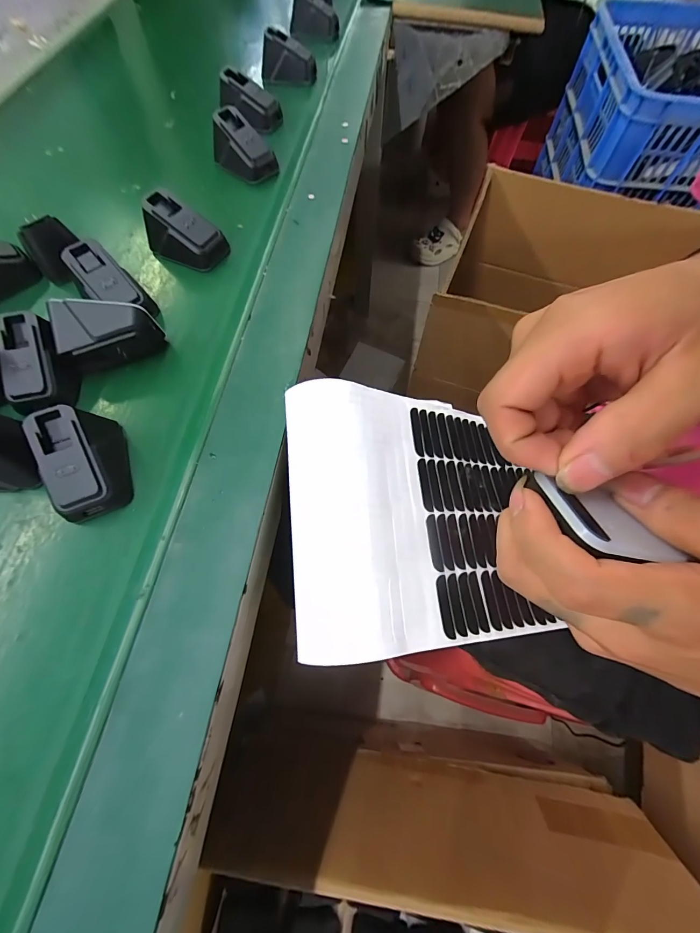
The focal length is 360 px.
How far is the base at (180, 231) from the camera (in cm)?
32.3
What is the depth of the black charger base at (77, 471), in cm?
22.8
